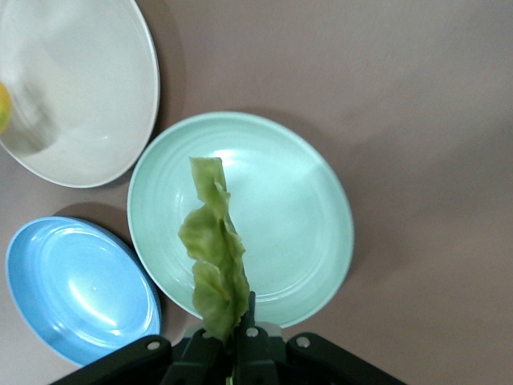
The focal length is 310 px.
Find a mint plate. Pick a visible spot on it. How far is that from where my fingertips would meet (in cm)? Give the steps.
Where the fingertips would meet: pixel (238, 306), depth ≈ 16.4 cm
Mint plate: pixel (272, 216), depth ≈ 25.4 cm
Forward = object depth − fingertip depth = 25.4 − 16.4 = 9.0 cm
Right of the fingertips ≈ 2.3 cm
Down from the fingertips ≈ -4.1 cm
Total distance = √(forward² + right² + down²) = √(9.0² + 2.3² + (-4.1)²) = 10.2 cm
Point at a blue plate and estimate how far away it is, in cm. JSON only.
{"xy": [76, 288], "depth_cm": 36.1}
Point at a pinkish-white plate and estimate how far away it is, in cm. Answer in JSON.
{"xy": [71, 96], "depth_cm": 28.7}
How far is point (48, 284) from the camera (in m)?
0.368
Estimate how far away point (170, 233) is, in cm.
28.1
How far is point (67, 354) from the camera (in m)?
0.369
